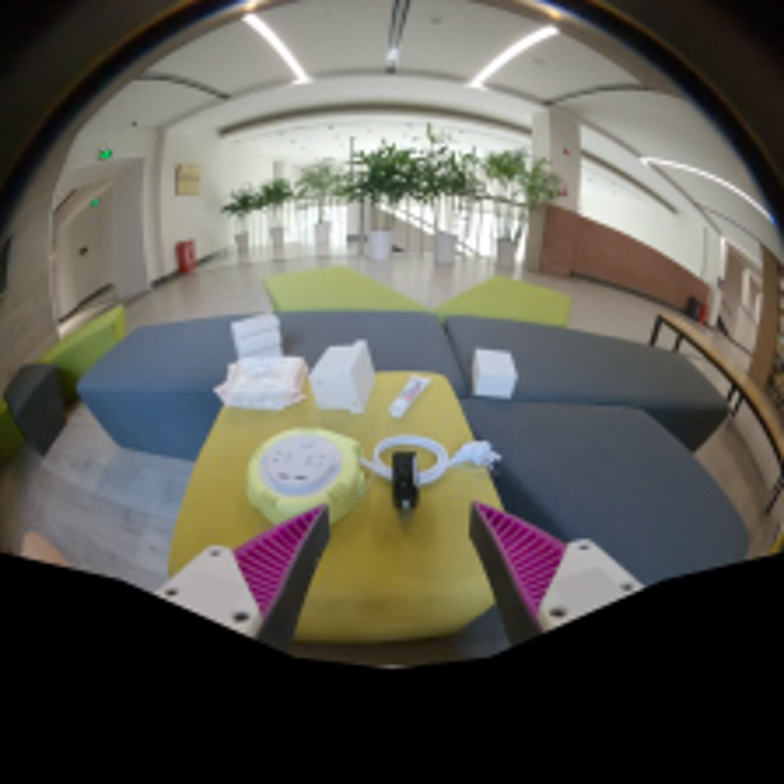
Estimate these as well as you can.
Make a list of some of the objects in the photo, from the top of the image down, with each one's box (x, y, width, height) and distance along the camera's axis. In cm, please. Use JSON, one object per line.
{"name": "potted plant", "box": [416, 126, 67, 136], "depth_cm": 327.2}
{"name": "potted plant", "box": [343, 140, 73, 119], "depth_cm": 319.2}
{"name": "potted plant", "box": [483, 150, 42, 116], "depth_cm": 318.3}
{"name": "potted plant", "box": [298, 158, 45, 87], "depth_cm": 484.9}
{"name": "potted plant", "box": [256, 178, 38, 70], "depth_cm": 483.2}
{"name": "potted plant", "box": [220, 186, 36, 66], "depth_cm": 481.3}
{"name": "red fire extinguisher", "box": [175, 242, 21, 31], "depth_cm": 385.5}
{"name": "green ottoman", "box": [262, 266, 165, 46], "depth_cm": 125.6}
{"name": "green ottoman", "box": [434, 276, 136, 50], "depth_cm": 126.5}
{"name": "dark blue ottoman", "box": [77, 312, 389, 150], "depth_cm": 63.8}
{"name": "white tissue pack", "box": [231, 315, 53, 45], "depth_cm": 64.3}
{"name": "dark blue ottoman", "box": [444, 318, 284, 134], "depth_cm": 73.4}
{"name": "white box", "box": [308, 340, 66, 73], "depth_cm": 45.0}
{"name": "white box", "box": [472, 350, 46, 49], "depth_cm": 59.8}
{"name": "white tissue pack", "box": [214, 357, 94, 53], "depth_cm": 48.3}
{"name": "white tube", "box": [388, 374, 42, 42], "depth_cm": 53.2}
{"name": "white cable", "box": [360, 434, 140, 52], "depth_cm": 39.5}

